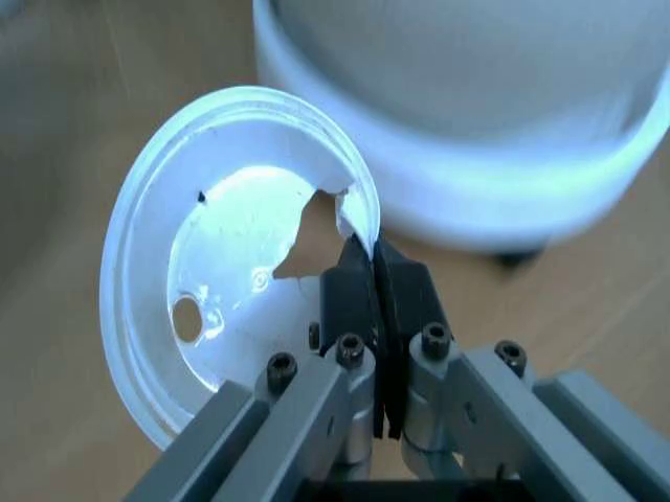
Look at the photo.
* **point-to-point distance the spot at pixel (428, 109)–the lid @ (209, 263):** 0.157 m
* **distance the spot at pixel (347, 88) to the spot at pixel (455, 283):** 0.172 m
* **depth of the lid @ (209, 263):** 0.152 m
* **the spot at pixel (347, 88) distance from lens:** 0.238 m
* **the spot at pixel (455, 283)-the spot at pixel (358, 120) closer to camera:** the spot at pixel (358, 120)
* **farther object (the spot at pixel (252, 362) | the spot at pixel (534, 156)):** the spot at pixel (534, 156)
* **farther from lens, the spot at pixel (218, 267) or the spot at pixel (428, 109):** the spot at pixel (428, 109)
